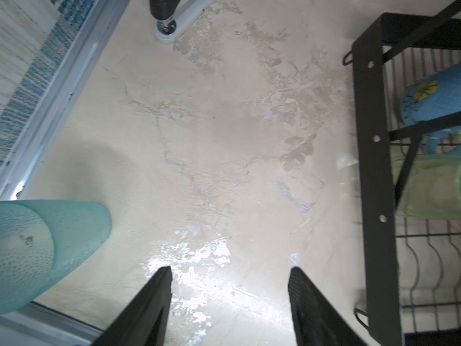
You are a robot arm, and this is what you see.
Q: To slide the dish rack at <425, 258> to the nearest side edge of the photo, which way should it move, left or right?
A: right
Q: Turning the camera which way, left or right, would succeed in moving the translucent teal dimpled plastic tumbler at <28, 240> toward the centre of the frame?
A: left
